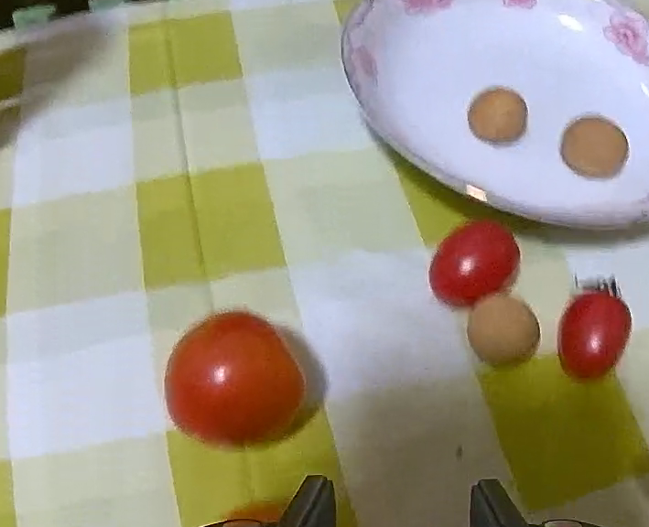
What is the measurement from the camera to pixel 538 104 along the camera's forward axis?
1.049 feet

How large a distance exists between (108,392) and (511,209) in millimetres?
159

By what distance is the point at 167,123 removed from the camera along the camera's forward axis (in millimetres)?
307

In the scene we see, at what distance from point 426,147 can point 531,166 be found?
4.9cm

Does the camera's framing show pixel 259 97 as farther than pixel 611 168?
Yes

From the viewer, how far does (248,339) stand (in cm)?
20.3

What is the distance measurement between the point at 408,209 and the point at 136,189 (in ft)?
0.378

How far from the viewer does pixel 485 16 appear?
0.348 m

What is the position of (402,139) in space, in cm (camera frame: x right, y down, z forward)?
(3.1, -5.1, 27.8)

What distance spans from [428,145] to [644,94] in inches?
5.07

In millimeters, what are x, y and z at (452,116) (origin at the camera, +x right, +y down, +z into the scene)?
(58, -69, 310)

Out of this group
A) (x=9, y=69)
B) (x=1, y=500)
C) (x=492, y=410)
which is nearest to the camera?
(x=1, y=500)

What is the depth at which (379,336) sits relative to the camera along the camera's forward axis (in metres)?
0.249

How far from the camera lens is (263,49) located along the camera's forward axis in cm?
34.0

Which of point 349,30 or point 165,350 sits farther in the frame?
point 349,30

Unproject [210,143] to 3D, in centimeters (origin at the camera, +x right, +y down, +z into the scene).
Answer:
(-5.1, -5.4, 30.2)

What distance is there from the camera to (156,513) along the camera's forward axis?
20.6 centimetres

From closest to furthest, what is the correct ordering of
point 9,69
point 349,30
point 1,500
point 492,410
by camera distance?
point 1,500, point 492,410, point 349,30, point 9,69

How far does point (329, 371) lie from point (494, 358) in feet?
0.193

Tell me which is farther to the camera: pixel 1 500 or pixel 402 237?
pixel 402 237

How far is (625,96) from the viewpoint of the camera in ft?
1.065

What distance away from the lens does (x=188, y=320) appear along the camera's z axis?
0.248m

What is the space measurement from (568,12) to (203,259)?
24.0 centimetres
